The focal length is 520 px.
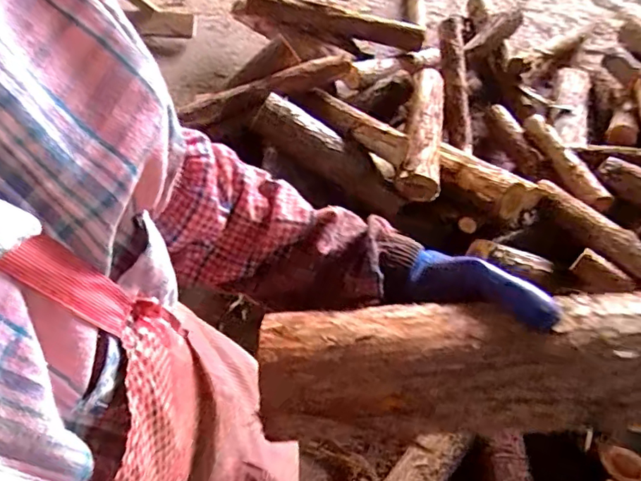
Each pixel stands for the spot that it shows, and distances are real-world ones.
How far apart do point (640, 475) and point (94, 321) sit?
1.363 m

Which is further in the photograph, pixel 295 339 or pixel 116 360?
pixel 295 339

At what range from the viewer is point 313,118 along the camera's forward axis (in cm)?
158.1

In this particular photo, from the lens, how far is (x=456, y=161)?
5.253 feet

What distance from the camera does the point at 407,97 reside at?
179.9 cm

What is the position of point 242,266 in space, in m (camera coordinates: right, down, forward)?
(-0.062, 0.021, 0.414)

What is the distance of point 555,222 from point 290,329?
1.369 meters

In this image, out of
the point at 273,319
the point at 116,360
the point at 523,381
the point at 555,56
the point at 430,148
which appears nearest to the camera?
the point at 116,360

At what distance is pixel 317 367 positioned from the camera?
35.0cm

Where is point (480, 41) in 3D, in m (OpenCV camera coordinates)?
(0.647, -0.802, 2.103)

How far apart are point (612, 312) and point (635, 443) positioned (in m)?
1.059

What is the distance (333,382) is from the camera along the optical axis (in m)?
0.348

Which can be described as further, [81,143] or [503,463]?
[503,463]

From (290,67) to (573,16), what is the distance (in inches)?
61.26

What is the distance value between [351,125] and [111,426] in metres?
1.407

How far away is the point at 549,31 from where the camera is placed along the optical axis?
7.667 ft

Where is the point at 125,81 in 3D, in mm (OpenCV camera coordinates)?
(-82, -67, 218)

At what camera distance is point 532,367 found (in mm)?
337

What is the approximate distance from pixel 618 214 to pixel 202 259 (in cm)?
135.5

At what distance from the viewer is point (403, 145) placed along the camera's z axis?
4.853 ft

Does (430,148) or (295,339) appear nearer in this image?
(295,339)

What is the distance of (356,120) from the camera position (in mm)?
1563

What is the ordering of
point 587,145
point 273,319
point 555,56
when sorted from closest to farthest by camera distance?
point 273,319 → point 587,145 → point 555,56
